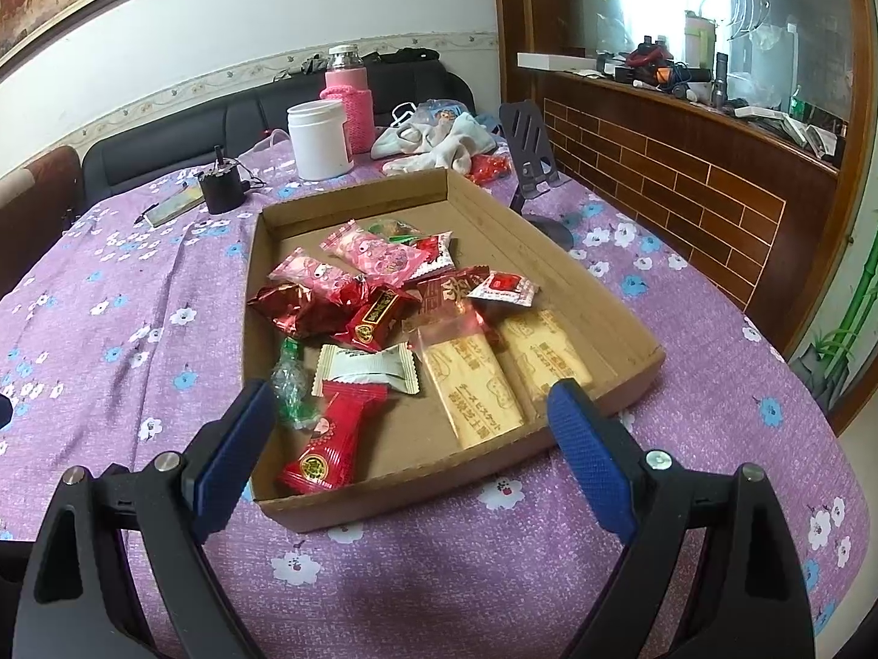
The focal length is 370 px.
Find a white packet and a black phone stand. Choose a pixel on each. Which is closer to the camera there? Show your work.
White packet: at (367, 367), depth ≈ 19.7 cm
Black phone stand: at (531, 155), depth ≈ 29.5 cm
Comparison: 19.7 < 29.5
Answer: white packet
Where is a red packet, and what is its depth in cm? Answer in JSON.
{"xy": [334, 443], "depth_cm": 15.9}
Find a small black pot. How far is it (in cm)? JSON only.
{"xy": [221, 188], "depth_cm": 44.4}
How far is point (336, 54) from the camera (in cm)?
51.4
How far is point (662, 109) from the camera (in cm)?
68.1
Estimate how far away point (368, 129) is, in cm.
58.2
